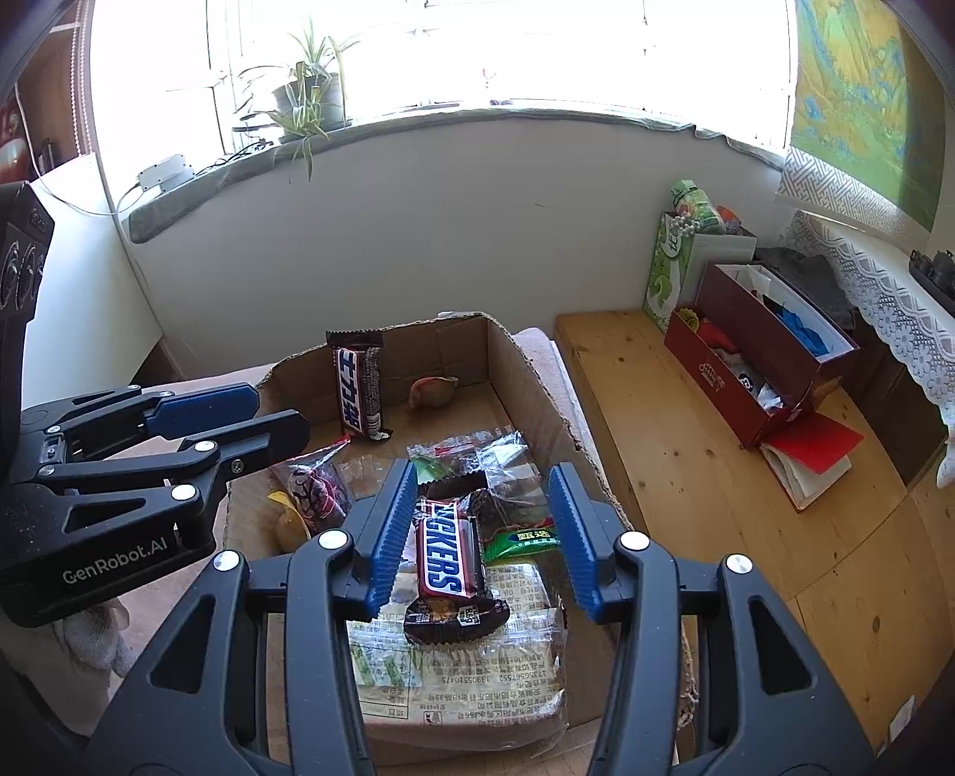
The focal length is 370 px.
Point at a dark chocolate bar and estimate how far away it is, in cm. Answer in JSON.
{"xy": [359, 394], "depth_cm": 22.4}
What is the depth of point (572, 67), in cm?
95.7
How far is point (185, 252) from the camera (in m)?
0.548
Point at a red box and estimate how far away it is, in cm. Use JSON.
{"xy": [762, 364], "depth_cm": 49.1}
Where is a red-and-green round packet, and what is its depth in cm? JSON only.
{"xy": [433, 391], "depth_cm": 26.5}
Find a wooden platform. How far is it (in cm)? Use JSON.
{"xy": [687, 478], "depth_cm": 47.2}
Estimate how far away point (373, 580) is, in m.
0.066
